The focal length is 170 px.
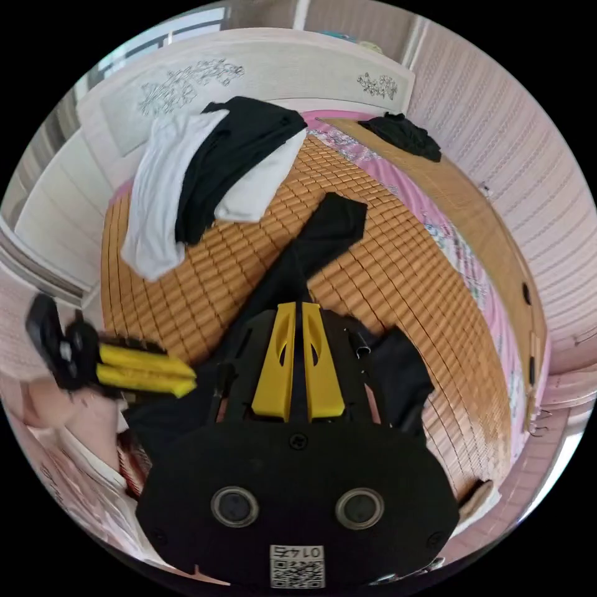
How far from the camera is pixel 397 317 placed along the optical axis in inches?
12.07

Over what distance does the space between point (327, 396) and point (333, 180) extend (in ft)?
1.65

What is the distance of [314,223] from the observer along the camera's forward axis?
0.34m

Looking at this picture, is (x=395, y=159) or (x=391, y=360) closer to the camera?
(x=391, y=360)

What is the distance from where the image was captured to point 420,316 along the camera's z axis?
1.022ft

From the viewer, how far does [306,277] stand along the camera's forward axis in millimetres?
308

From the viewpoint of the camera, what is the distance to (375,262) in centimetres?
33.3

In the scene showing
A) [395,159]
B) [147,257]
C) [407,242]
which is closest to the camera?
[147,257]

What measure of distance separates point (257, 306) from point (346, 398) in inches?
9.43

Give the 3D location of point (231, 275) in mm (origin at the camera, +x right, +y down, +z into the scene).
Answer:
(-123, -51, 300)

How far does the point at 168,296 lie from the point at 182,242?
0.354 ft

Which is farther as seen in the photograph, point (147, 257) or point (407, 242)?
point (407, 242)

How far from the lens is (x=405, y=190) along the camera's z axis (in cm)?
42.9

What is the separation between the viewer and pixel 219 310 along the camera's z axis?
280 mm

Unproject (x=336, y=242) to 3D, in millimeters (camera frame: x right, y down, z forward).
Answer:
(74, -122, 333)

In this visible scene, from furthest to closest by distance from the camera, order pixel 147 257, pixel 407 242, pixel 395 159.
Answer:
pixel 395 159 → pixel 407 242 → pixel 147 257

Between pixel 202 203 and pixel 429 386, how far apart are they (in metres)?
0.54

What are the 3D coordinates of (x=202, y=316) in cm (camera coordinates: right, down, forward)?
(-16.8, 2.2, 27.4)

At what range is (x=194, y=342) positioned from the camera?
0.856ft

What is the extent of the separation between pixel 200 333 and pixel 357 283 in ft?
0.97

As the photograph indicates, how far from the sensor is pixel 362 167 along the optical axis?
440 mm

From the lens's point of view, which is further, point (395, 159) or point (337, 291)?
point (395, 159)

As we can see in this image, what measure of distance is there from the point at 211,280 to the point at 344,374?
0.30m
